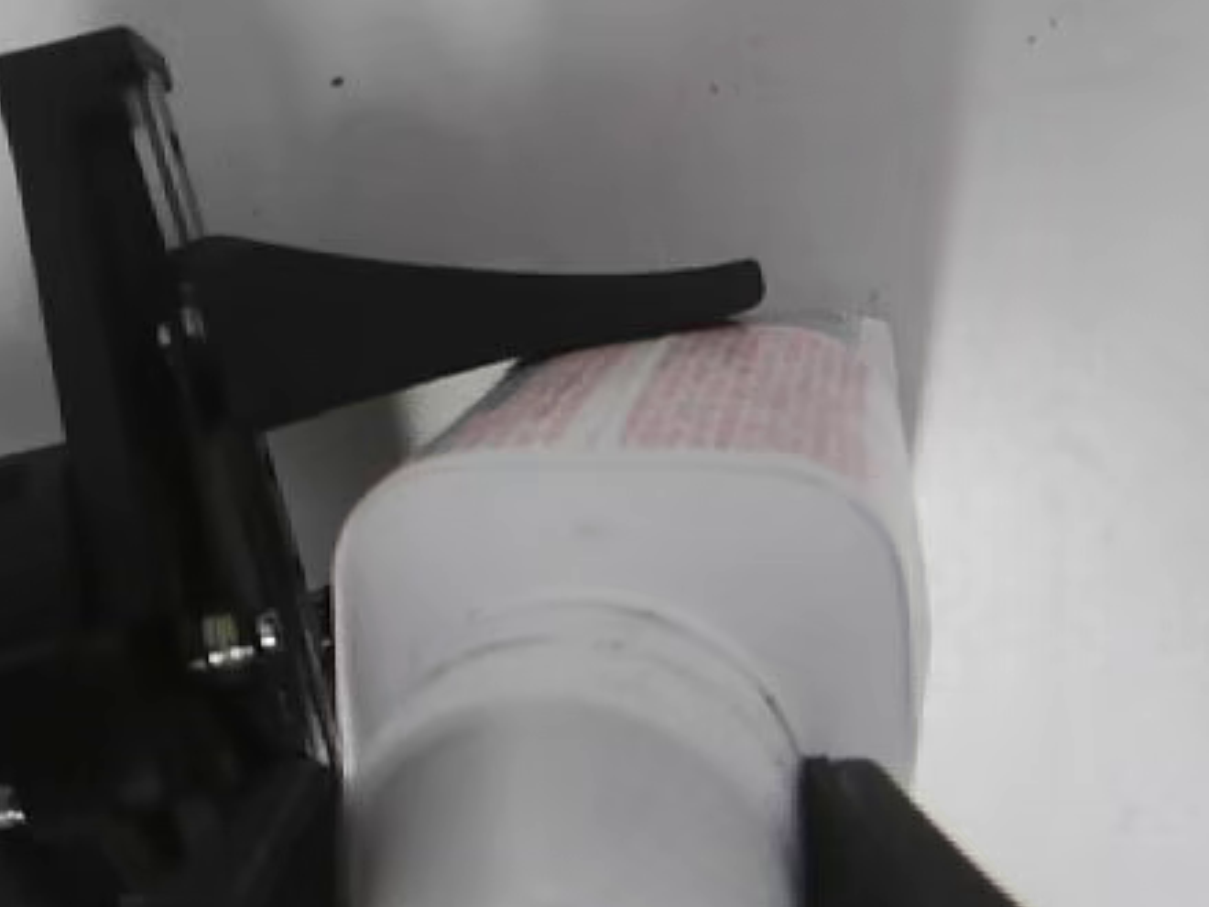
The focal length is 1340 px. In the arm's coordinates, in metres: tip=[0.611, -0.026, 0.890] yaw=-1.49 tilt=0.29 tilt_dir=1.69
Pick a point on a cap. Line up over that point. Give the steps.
Cap: pixel (570, 891)
Where the gripper would land: (575, 862)
Offset right in the picture ~ 0.004 m
Offset up in the picture ~ 0.008 m, ignoring height (the point only appears below the landing spot because of the viewpoint)
Picture right, in the arm's axes = (cos(yaw), sin(yaw)) = (cos(-1.49), sin(-1.49)) = (0.081, -0.997)
Picture up, in the arm's axes = (-sin(yaw), cos(yaw)) = (0.997, 0.081)
Move = offset right * picture right + offset up * picture up = 0.004 * (0.081, -0.997) + 0.008 * (0.997, 0.081) = (0.008, -0.003) m
Target = tip + move = (0.611, -0.026) + (0.008, -0.003) = (0.619, -0.029) m
Length of the move = sqrt(0.008**2 + (-0.003)**2) = 0.009 m
Lined up to begin with (within 0.02 m)? 0.009 < 0.02, so yes
